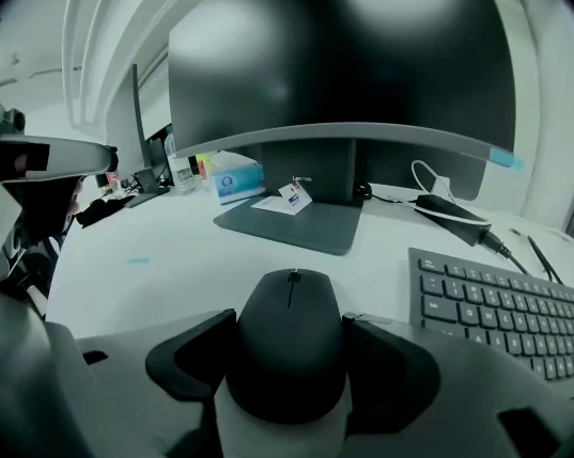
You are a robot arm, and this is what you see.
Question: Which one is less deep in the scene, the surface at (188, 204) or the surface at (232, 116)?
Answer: the surface at (232, 116)

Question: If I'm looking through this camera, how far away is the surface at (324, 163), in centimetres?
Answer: ~24.1 cm

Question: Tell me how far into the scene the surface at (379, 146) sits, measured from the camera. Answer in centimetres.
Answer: ~34.0 cm

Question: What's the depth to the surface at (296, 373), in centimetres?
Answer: ~6.9 cm

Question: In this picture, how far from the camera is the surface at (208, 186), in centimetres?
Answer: ~43.5 cm

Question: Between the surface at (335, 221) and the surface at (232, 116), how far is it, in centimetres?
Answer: ~21.0 cm

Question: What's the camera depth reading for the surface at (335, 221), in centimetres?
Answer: ~21.0 cm

